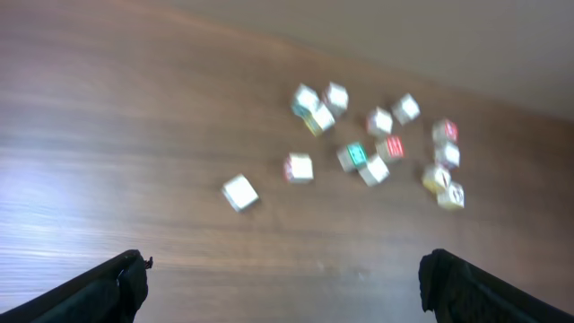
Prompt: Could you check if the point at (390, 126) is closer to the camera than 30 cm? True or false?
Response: False

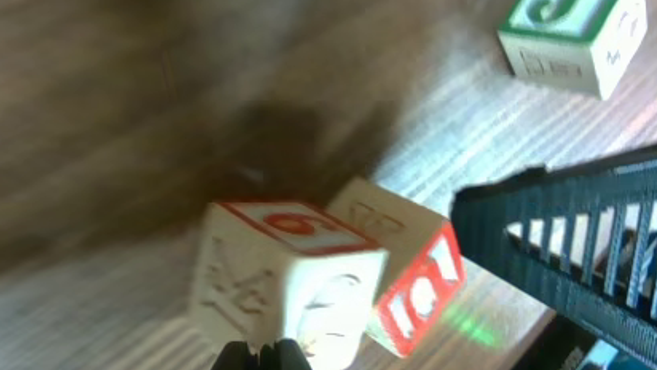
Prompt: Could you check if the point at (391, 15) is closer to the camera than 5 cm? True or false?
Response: False

